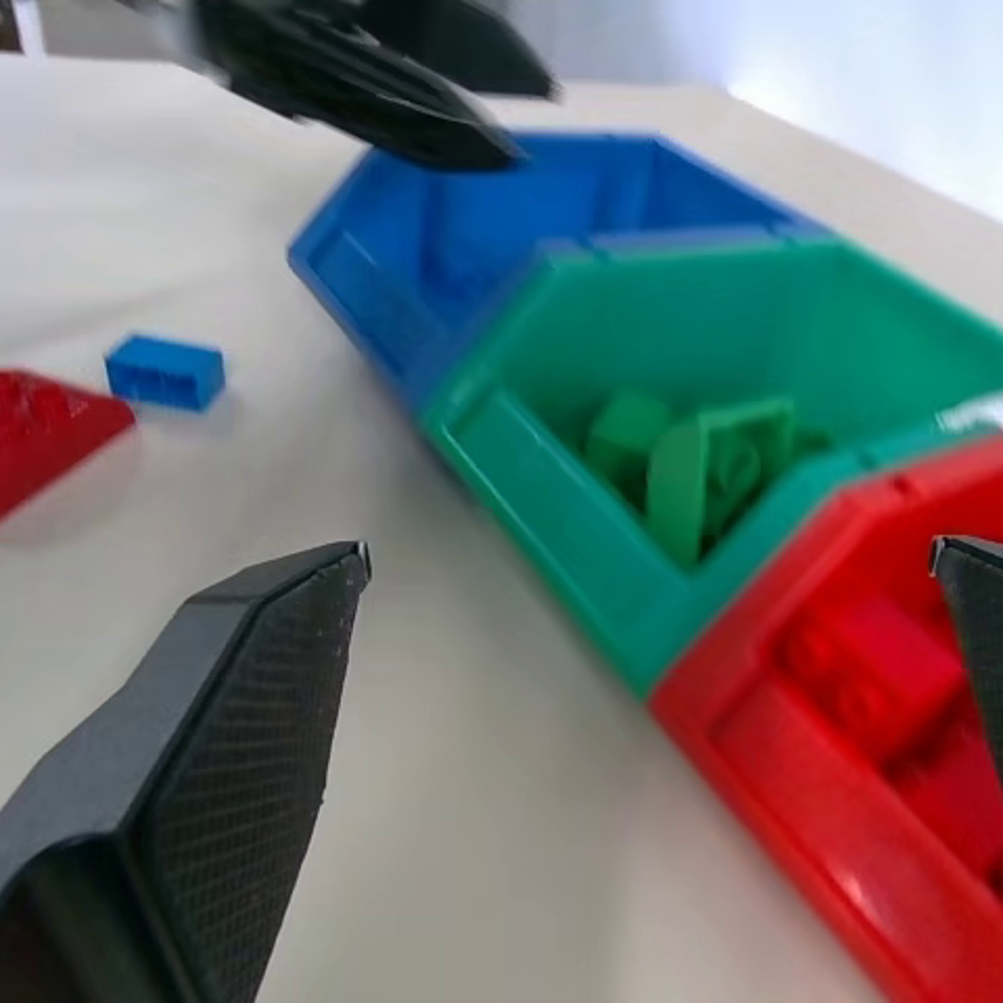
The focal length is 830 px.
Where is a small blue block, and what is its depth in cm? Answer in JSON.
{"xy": [151, 370], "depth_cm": 27.2}
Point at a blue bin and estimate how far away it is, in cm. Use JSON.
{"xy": [414, 255], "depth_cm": 33.9}
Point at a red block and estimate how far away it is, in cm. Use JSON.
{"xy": [30, 427], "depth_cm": 23.6}
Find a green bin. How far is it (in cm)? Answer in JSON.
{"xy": [801, 318], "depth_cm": 31.8}
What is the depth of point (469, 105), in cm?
22.2
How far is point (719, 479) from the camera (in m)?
0.202
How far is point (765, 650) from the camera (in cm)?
18.2
